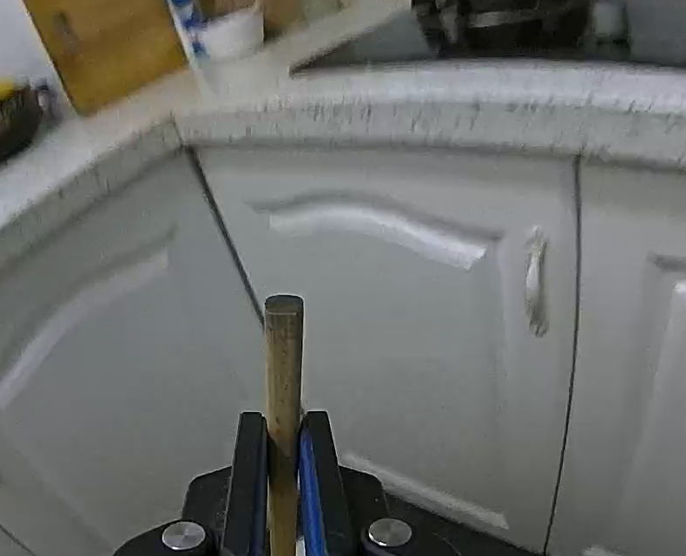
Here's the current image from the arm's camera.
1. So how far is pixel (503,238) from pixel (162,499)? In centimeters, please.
58.2 cm
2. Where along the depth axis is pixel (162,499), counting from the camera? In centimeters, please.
69.3 cm
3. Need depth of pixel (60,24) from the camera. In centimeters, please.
70.0 cm
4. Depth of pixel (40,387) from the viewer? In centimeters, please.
51.8 cm
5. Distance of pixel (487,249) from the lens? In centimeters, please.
47.2 cm
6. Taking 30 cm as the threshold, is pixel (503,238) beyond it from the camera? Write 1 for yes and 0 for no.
1
